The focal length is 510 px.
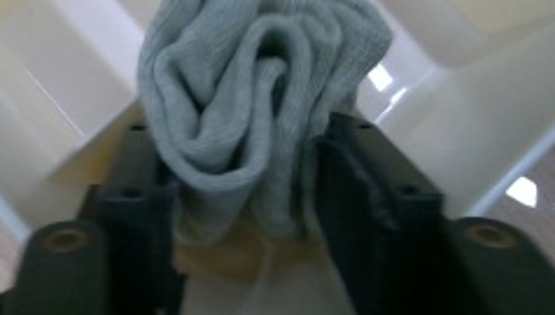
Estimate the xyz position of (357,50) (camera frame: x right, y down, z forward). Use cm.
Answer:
(1.5, -2.0, 9.7)

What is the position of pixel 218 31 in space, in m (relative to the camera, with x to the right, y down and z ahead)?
(-0.010, -0.022, 0.086)

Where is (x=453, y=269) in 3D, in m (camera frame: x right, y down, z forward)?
(0.021, 0.014, 0.067)

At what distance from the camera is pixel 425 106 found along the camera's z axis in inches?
6.69

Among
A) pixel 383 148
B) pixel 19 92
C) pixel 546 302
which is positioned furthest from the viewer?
pixel 19 92

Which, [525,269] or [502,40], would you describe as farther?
[502,40]

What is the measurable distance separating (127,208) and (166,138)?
1.9 centimetres

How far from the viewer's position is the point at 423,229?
73 mm

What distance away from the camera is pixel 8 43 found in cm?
15.1

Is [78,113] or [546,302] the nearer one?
[546,302]

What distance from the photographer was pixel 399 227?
0.235 ft

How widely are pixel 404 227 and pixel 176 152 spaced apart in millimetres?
36

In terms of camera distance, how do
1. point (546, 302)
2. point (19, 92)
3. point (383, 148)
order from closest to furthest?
point (546, 302), point (383, 148), point (19, 92)

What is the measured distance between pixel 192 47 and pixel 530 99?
8.0cm

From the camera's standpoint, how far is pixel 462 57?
0.572 ft

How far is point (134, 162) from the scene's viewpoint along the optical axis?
7.9 cm

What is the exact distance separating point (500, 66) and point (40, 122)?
141mm

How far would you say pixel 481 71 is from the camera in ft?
0.536

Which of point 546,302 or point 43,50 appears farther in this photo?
point 43,50

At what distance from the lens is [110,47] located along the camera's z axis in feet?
0.513

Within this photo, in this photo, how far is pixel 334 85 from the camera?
0.097m
